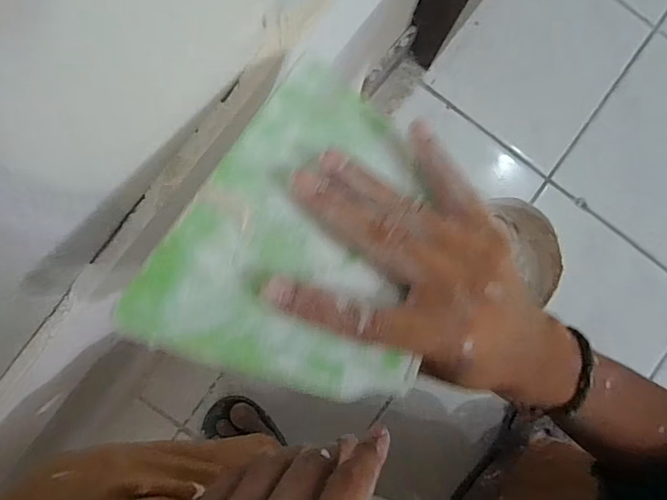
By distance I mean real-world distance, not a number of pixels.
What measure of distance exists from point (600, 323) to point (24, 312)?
2.396 feet

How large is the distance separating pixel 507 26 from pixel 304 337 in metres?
0.665

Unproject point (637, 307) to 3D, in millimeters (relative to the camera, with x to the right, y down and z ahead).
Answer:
(455, 85, 680)

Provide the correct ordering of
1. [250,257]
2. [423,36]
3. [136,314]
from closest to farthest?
[136,314] → [250,257] → [423,36]

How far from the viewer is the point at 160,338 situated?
17.9cm

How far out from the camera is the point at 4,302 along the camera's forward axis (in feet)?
0.661

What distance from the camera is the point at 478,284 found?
20.6 cm

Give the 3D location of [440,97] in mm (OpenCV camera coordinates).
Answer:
(161, -230, 686)

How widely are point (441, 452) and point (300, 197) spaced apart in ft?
1.857

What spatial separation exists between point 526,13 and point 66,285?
711 millimetres

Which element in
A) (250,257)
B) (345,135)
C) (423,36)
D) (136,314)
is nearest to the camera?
(136,314)

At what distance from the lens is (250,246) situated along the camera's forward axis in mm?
204

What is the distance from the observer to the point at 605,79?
26.87 inches

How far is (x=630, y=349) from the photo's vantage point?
0.679 metres

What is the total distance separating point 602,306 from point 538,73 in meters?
0.365

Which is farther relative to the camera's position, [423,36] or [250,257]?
[423,36]

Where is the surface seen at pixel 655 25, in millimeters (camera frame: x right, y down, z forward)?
(502, -350, 708)

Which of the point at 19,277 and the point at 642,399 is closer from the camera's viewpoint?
the point at 19,277

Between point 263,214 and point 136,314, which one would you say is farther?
point 263,214

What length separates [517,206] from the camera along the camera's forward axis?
640mm

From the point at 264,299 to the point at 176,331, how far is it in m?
0.037

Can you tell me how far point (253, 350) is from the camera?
0.191 m

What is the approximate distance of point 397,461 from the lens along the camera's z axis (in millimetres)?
676
